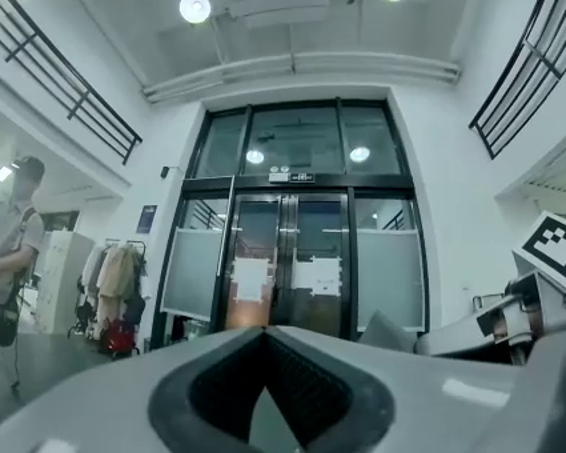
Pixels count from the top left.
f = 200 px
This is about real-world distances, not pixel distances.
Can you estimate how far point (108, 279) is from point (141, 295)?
About 43.7 cm, straight-line.
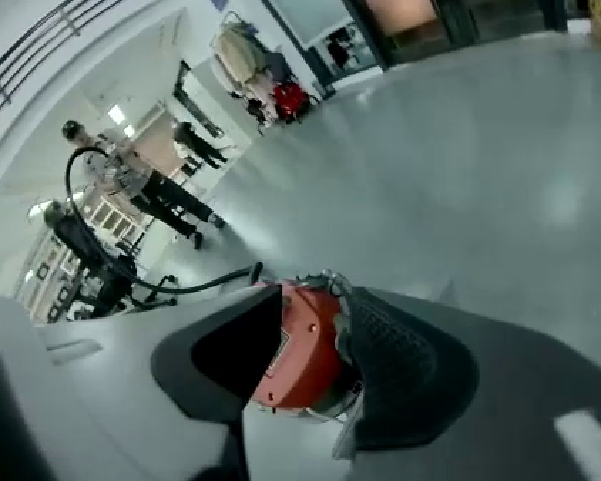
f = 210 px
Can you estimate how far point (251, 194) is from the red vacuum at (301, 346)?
About 175.4 cm, straight-line.
